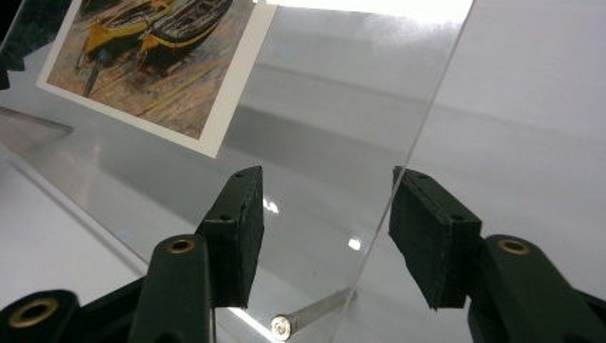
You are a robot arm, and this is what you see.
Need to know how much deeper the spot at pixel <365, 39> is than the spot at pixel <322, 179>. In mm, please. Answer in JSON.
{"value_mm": 95}
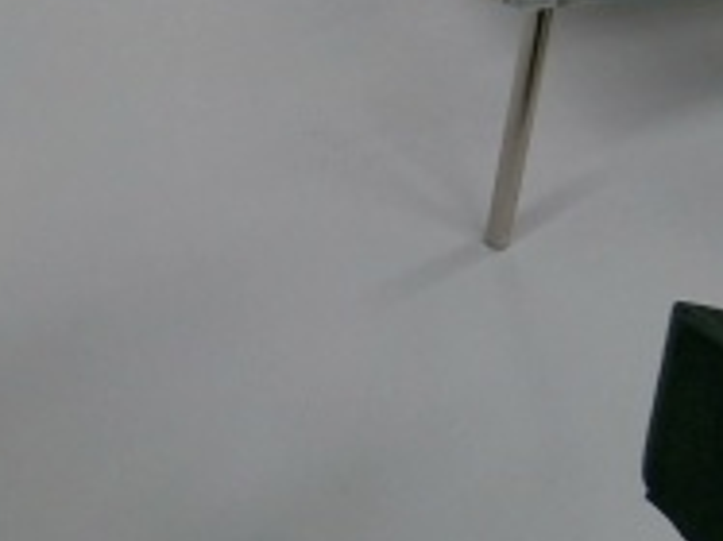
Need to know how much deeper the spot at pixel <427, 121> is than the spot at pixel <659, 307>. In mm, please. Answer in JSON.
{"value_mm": 40}
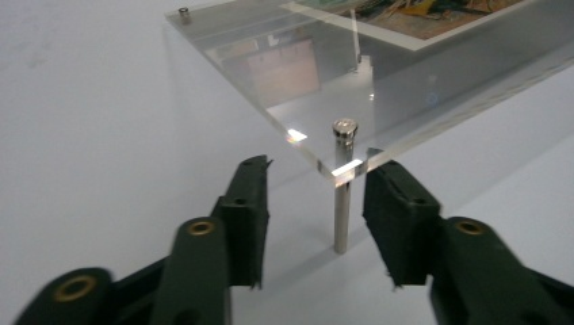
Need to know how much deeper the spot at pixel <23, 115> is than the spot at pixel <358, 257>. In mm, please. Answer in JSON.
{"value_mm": 54}
